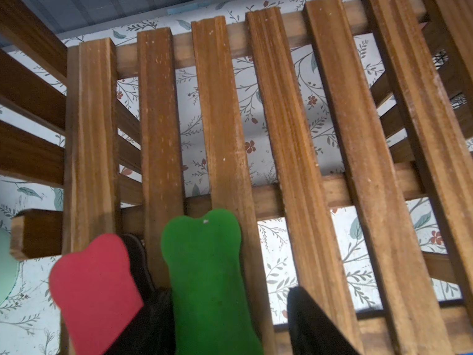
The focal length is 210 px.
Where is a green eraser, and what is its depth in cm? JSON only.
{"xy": [216, 336], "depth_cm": 8.6}
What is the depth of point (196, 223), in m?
0.096
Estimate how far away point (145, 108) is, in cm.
13.2
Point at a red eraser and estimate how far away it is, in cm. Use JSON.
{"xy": [95, 292], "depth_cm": 9.3}
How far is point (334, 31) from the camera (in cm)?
13.3
